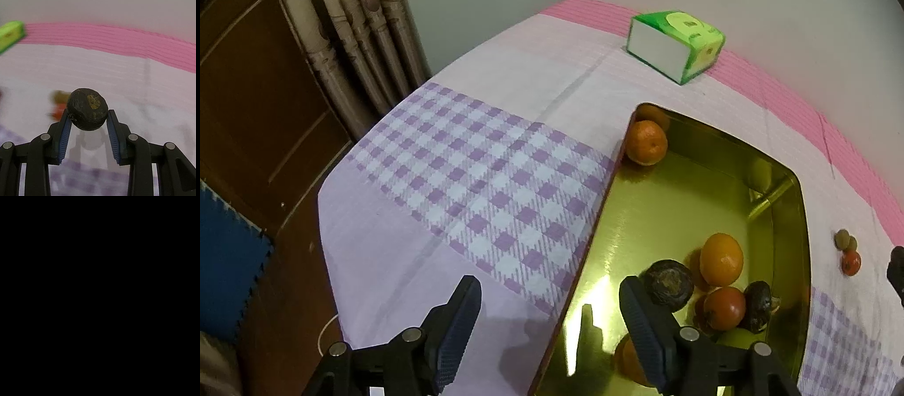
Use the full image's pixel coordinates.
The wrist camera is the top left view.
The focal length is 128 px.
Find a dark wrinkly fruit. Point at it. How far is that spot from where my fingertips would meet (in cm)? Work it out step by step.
Where the fingertips would meet: pixel (89, 114), depth ≈ 12.9 cm
Dark wrinkly fruit: pixel (87, 109), depth ≈ 10.6 cm
Forward = object depth − fingertip depth = 10.6 − 12.9 = -2.3 cm
Right of the fingertips ≈ -0.2 cm
Down from the fingertips ≈ -1.1 cm
Total distance = √(forward² + right² + down²) = √((-2.3)² + (-0.2)² + (-1.1)²) = 2.6 cm
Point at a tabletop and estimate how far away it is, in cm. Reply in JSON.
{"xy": [150, 105], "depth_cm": 19.8}
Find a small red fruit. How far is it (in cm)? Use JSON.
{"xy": [58, 112], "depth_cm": 17.6}
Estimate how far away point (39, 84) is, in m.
0.247
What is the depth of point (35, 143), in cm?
6.9
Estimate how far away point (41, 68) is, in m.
0.279
